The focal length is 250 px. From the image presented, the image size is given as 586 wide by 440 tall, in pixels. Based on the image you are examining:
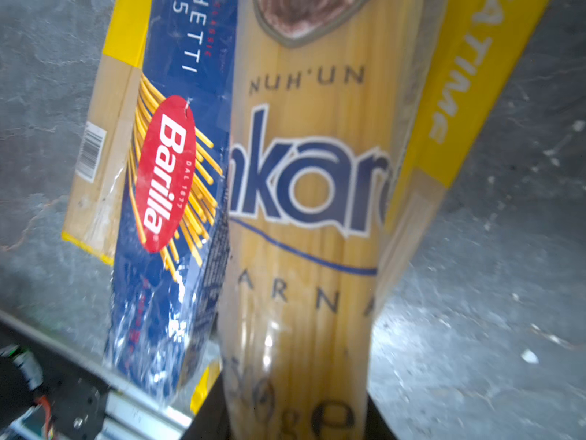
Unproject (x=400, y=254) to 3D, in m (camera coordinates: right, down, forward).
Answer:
(0.062, 0.019, 0.144)

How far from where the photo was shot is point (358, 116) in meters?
0.053

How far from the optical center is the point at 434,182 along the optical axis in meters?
0.139

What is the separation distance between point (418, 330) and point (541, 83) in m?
0.156

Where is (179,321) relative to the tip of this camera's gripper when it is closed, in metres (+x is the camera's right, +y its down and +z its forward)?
(-0.063, 0.005, 0.049)

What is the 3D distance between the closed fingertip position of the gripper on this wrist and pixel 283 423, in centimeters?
4.2

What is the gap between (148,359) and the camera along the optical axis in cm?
15.1

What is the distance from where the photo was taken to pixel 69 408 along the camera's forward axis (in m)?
0.241

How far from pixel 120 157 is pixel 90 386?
216 millimetres

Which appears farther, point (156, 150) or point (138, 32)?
point (138, 32)

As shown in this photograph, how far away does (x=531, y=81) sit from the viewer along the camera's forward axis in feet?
0.473

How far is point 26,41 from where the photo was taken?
0.222 m

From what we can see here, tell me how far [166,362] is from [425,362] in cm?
17.1

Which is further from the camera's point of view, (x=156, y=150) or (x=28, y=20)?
(x=28, y=20)

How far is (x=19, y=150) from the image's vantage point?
0.776 ft

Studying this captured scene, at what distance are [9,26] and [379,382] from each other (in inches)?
17.14

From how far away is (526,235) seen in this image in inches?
5.98

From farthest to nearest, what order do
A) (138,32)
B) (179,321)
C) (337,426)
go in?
(138,32) → (179,321) → (337,426)

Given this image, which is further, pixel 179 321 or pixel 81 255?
pixel 81 255

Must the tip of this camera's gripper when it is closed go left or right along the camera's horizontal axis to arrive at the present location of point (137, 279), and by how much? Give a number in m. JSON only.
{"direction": "left", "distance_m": 0.091}

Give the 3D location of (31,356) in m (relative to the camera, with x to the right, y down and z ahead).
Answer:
(-0.268, 0.131, 0.244)

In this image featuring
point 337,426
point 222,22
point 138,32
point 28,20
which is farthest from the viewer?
point 28,20

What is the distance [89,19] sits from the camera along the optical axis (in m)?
0.204

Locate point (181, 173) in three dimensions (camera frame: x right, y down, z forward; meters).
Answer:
(-0.061, -0.024, 0.133)

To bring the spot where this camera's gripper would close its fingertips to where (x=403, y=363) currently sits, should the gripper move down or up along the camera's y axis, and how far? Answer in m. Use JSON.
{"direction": "down", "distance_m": 0.044}

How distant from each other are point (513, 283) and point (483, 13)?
14.2 cm

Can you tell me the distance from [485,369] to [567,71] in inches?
6.78
